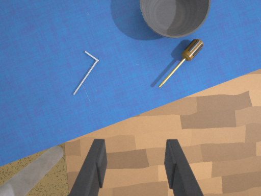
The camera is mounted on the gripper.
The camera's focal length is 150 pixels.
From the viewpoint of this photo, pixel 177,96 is 30 cm away.
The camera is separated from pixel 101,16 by 28 cm.
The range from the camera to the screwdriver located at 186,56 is 27 cm.
